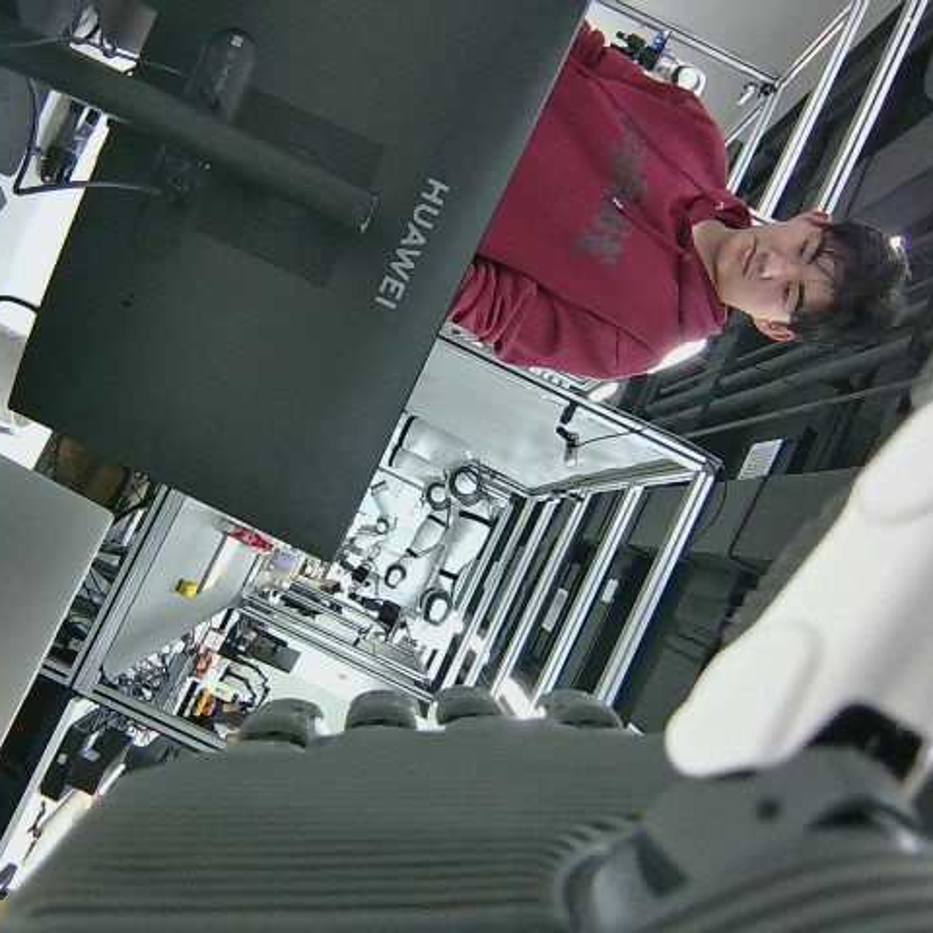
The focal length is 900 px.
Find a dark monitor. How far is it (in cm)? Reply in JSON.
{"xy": [234, 341], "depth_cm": 74.2}
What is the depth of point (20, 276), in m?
0.925
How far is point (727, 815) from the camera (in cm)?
8.7
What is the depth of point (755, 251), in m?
1.404
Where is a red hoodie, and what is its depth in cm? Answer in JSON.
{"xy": [587, 282], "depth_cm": 144.9}
